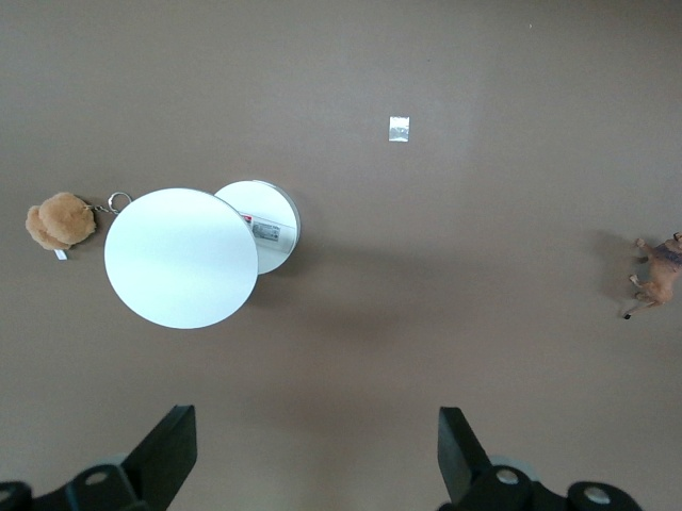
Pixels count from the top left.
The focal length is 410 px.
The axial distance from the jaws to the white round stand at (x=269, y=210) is 14 inches.
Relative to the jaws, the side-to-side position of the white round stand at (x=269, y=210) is 3 inches left.
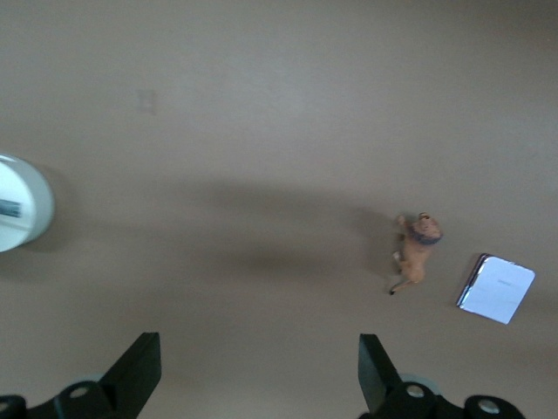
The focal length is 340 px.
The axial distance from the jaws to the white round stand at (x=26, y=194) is 9 inches.
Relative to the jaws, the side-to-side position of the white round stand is 11 inches left.
